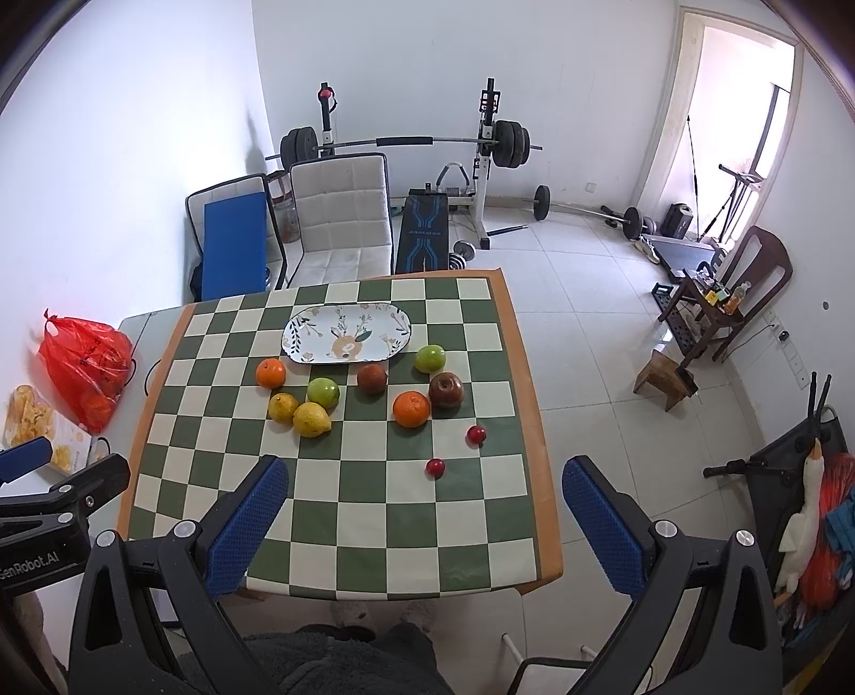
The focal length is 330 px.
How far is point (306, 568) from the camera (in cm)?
42.2
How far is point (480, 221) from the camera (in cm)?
212.7
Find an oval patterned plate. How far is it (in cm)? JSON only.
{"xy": [331, 334], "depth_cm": 68.0}
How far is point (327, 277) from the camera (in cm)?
124.1
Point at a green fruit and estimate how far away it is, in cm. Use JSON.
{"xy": [321, 392], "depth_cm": 55.8}
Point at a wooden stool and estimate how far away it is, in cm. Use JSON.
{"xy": [660, 372], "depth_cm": 126.6}
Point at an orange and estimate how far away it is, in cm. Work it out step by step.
Position in the image: (411, 409)
Opposite edges: (393, 409), (430, 409)
Apparent span = 430 - 393 = 37 px
Real span ≈ 6.3 cm
Distance = focal length × real span / apparent span = 330 × 6.3 / 37 = 56.2 cm
